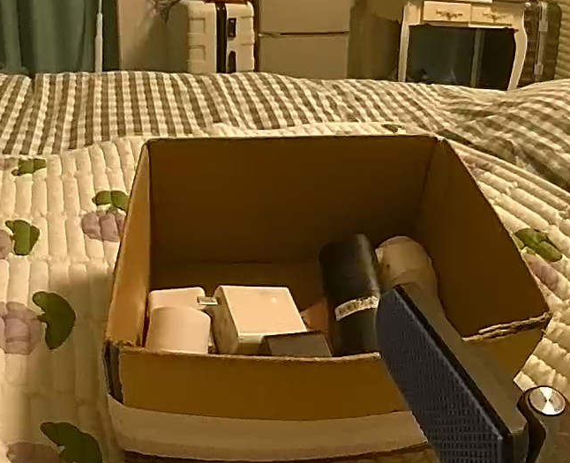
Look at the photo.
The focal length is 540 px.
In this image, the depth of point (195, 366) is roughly 22.6 cm.
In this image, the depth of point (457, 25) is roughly 223.9 cm.
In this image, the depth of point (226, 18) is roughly 194.1 cm.
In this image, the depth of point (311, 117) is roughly 66.2 cm.
